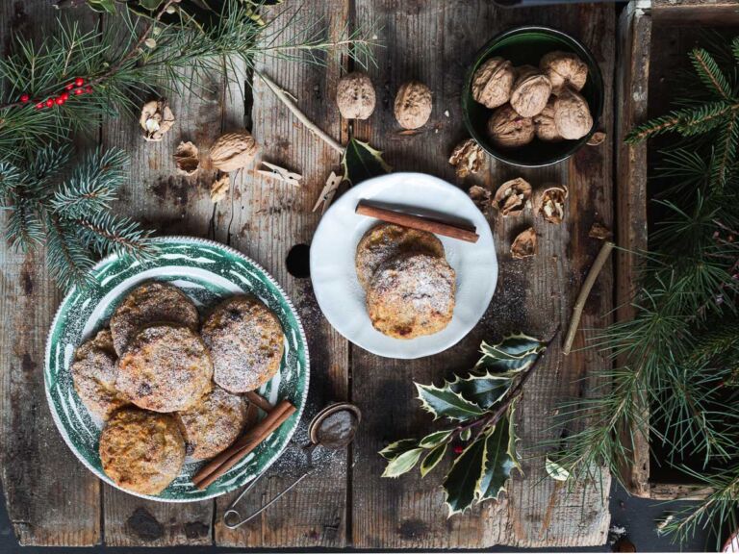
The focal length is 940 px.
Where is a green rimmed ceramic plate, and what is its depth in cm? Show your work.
Pixel: (204, 290)
Opposite edges: (46, 352), (306, 344)
Size in the image = √((306 - 46)² + (352 - 344)²) = 260 px
Real size ≈ 21.9 cm
Depth = focal length × real size / size in the image = 940 × 21.9 / 260 = 79.2 cm
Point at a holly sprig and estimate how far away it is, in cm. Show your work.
Pixel: (472, 423)
Opposite edges: (445, 502), (526, 335)
Size in the image = √((526 - 445)² + (502 - 335)²) = 186 px
Real size ≈ 15.6 cm
Depth = focal length × real size / size in the image = 940 × 15.6 / 186 = 78.8 cm
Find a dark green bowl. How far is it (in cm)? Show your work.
Pixel: (531, 55)
Opposite edges: (514, 164), (547, 27)
Size in the image = √((547 - 514)² + (164 - 27)²) = 141 px
Real size ≈ 11.6 cm
Depth = focal length × real size / size in the image = 940 × 11.6 / 141 = 77.3 cm
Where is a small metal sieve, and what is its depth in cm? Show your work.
Pixel: (319, 435)
Opposite edges: (226, 526), (356, 407)
Size in the image = √((356 - 226)² + (526 - 407)²) = 176 px
Real size ≈ 15.1 cm
Depth = focal length × real size / size in the image = 940 × 15.1 / 176 = 80.6 cm
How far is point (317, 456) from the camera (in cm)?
81.2
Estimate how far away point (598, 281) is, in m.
0.805
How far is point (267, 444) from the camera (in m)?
0.794
